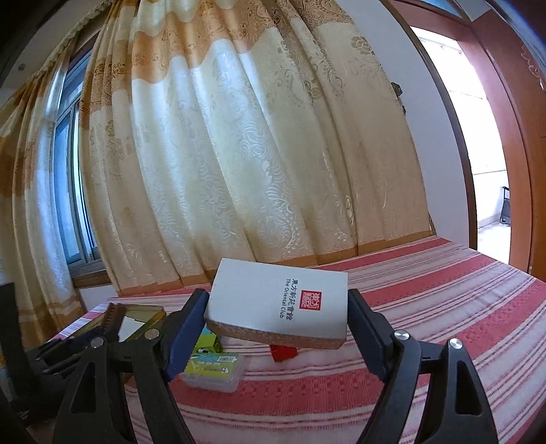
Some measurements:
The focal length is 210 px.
### Give the depth of pixel (248,199) relative to the camera.
Roughly 52.7 centimetres from the viewpoint.

### What is the depth value of the white cork-backed coaster at (280,302)?
It's about 10.4 centimetres away.

### Quick one: depth of pixel (325,300)?
The depth is 10.3 centimetres.

### Which of pixel (102,270) or pixel (162,262) is the shorter distance from the camera?
That's pixel (162,262).

### camera to pixel (242,304) distance pls
Roughly 10.3 centimetres.

### Need depth of pixel (392,230) from the camera.
Approximately 51.0 centimetres.

